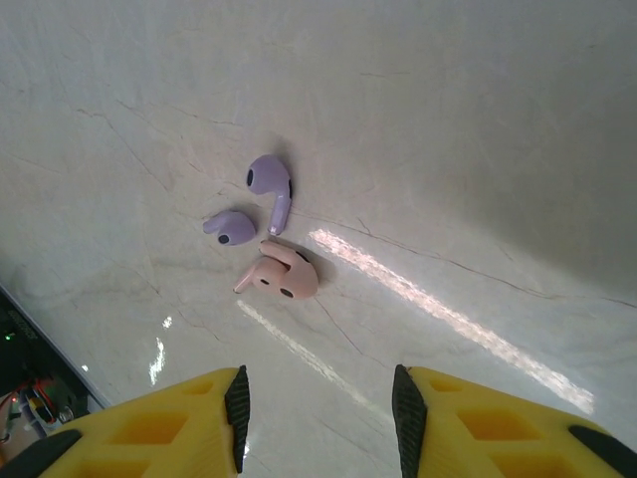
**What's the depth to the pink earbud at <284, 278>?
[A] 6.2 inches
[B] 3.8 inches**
A

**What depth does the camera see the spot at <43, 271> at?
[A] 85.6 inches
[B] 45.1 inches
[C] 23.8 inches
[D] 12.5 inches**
D

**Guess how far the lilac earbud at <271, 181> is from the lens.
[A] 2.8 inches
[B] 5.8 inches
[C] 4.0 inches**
B

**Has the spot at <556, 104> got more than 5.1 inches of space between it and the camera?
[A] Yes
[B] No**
B

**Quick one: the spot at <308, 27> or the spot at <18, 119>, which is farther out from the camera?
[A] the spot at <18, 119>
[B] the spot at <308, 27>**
A

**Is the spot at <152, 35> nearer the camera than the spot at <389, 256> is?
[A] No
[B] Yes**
A

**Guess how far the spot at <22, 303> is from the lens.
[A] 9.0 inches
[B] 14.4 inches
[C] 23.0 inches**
B

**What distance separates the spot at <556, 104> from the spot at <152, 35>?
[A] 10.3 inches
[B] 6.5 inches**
B

